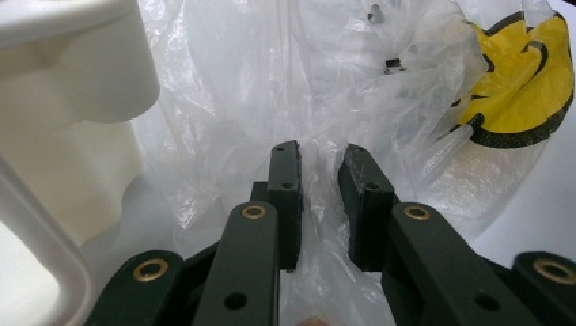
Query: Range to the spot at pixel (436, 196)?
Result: 11 cm
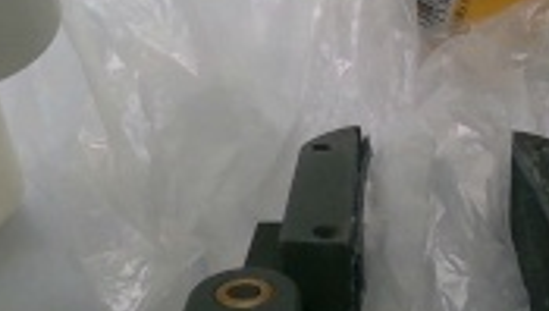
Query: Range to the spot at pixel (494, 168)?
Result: 10 cm
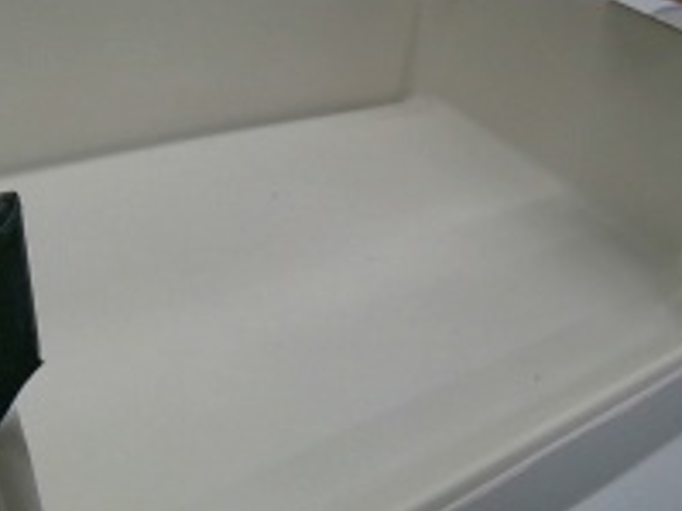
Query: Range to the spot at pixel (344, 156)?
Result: 32 cm
